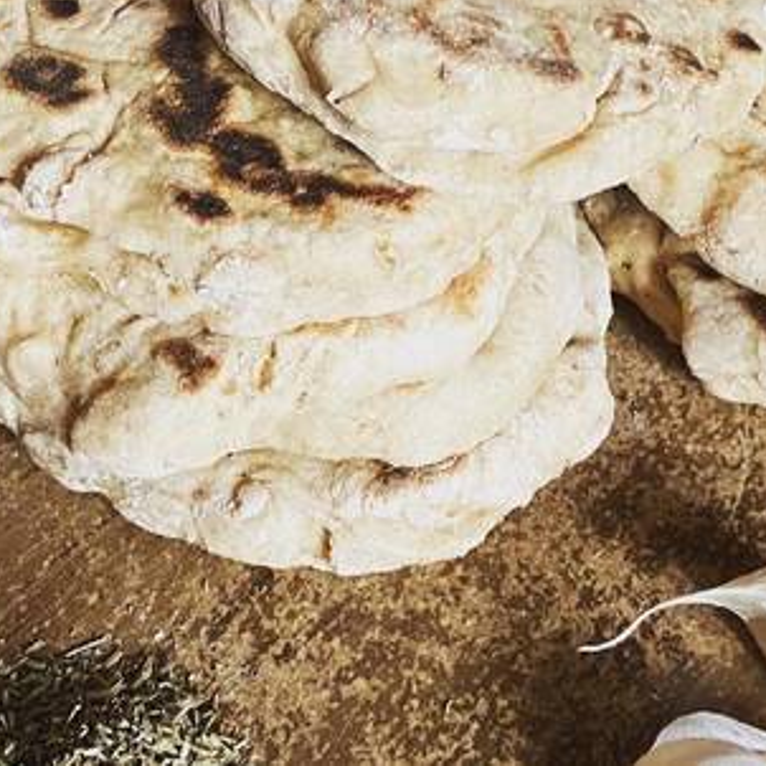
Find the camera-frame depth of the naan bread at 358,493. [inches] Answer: 18.3 in
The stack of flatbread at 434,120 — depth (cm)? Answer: 43.0 cm
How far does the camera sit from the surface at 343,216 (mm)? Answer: 439 mm
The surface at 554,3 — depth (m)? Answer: 0.454 m
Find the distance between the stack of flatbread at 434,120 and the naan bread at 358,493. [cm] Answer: 7.3 cm
